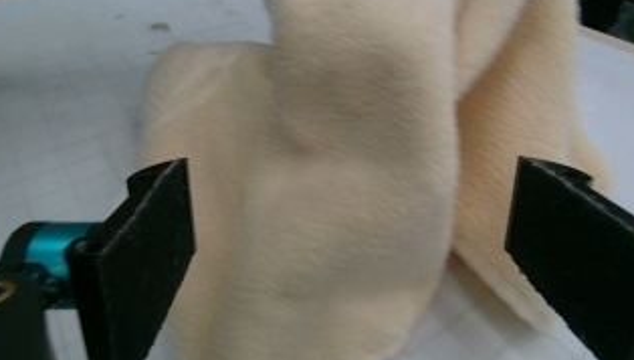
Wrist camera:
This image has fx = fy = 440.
**Of the towel located at (352,128) and the spot at (116,201), which is a longer way from the camera?**
The spot at (116,201).

**What's the camera's distance to the spot at (449,170)?**
~14.8 cm.

**Please tell me the depth of the spot at (360,144) as seen from the camera.**
~14.9 cm.

**Give me the depth of the spot at (120,23).**
~41.5 cm.

**the depth at the spot at (584,280)?**
~8.2 cm.

**The spot at (114,102) is less than 14 cm from camera, true?**
No.

**Estimate depth: the spot at (433,128).**
~14.3 cm.

